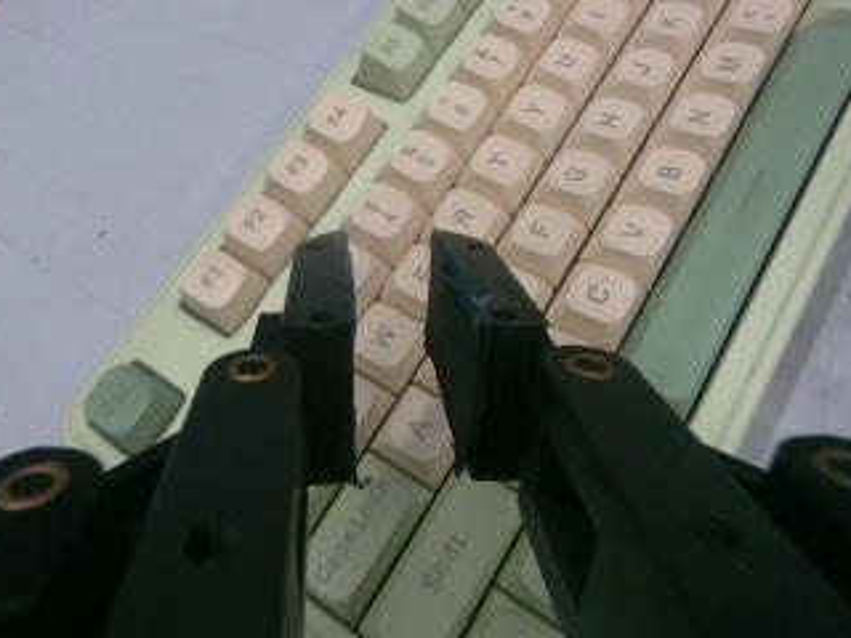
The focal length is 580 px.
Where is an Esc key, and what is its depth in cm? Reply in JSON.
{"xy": [131, 402], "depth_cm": 13.8}
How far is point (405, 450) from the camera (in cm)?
12.6
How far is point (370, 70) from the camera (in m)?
0.169
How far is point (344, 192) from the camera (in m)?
0.160
